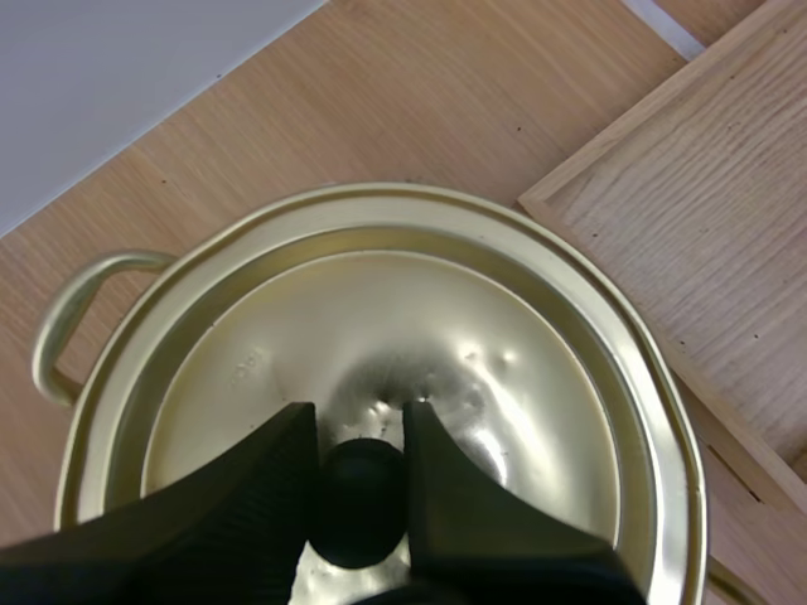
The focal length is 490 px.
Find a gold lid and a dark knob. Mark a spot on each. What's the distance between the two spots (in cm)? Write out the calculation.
Gold lid: pixel (380, 328), depth ≈ 14.6 cm
Dark knob: pixel (359, 506), depth ≈ 11.4 cm
Gap across the image ≈ 4.0 cm
Depth gap = 14.6 - 11.4 = 3.2 cm
Straight-line distance = √(gap across the image² + depth gap²) = √(4.0² + 3.2²) = 5.1 cm
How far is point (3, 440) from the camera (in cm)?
21.2
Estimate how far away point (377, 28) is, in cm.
24.6
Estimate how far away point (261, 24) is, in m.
0.247
